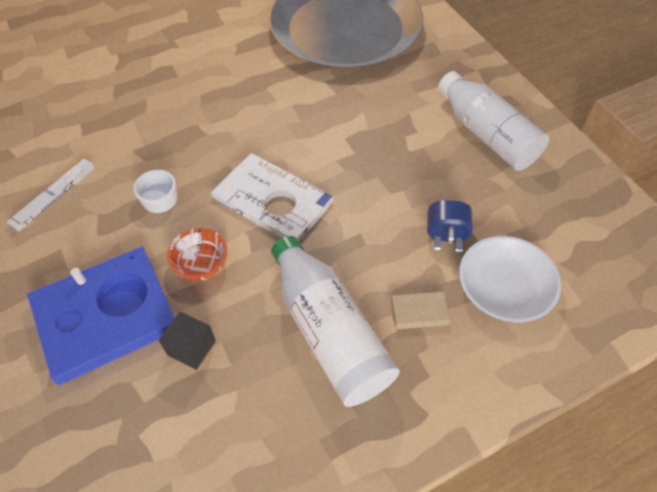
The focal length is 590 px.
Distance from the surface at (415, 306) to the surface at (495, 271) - 0.10 metres
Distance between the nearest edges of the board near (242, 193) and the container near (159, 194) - 0.04 metres
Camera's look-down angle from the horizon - 56 deg
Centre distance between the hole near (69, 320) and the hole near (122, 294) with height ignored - 0.05 metres
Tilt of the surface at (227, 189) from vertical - 90 deg
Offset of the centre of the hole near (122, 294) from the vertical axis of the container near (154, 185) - 0.13 metres
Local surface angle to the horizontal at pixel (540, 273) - 35 deg
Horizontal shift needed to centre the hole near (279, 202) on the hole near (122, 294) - 0.19 metres
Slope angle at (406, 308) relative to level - 0 deg
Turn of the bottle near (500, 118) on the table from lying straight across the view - 56 deg
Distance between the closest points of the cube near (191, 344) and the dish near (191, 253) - 0.04 metres
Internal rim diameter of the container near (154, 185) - 0.04 metres
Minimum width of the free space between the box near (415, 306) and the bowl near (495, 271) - 0.02 metres
